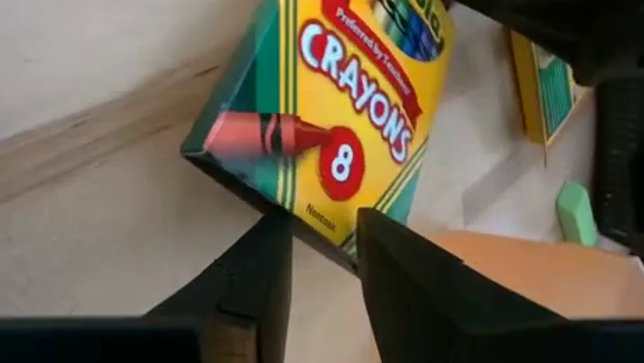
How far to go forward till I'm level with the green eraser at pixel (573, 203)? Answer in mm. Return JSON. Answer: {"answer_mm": 162}
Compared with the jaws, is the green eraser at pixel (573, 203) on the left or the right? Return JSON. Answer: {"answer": "right"}
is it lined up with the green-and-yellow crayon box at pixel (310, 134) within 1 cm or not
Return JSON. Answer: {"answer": false}
